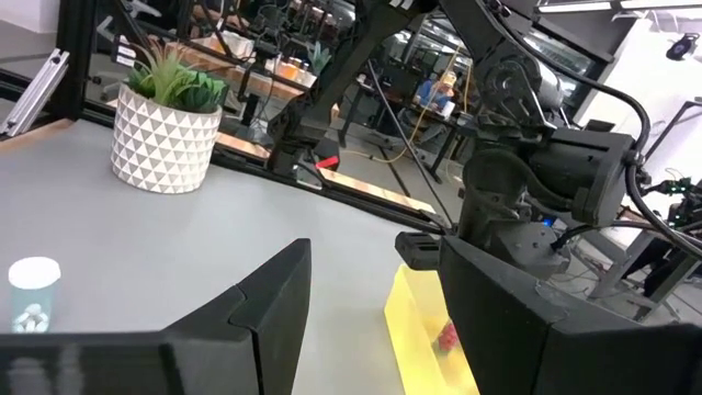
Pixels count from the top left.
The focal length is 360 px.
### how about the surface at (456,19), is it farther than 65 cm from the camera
No

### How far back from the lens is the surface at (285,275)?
8 cm

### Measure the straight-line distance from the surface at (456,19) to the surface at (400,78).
407 cm

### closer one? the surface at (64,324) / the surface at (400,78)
The surface at (64,324)

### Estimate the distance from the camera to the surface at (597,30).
486 cm

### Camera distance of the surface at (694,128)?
322 cm

